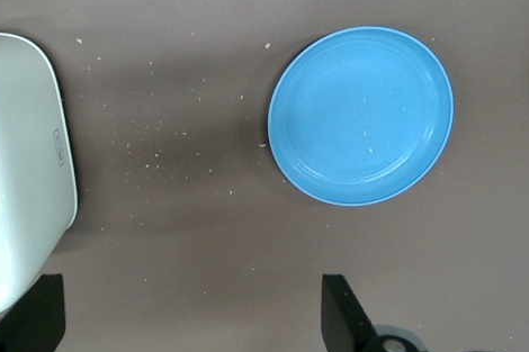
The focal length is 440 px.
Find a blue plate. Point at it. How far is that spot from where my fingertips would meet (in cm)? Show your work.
Where the fingertips would meet: at (194, 283), depth ≈ 16.4 cm
Blue plate: at (361, 108), depth ≈ 47.7 cm
Forward = object depth − fingertip depth = 47.7 − 16.4 = 31.3 cm
Right of the fingertips ≈ 16.4 cm
Down from the fingertips ≈ -7.3 cm
Straight-line distance = √(forward² + right² + down²) = √(31.3² + 16.4² + (-7.3)²) = 36.1 cm
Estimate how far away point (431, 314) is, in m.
0.561
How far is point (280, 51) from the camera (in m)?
0.464
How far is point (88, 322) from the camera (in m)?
0.553
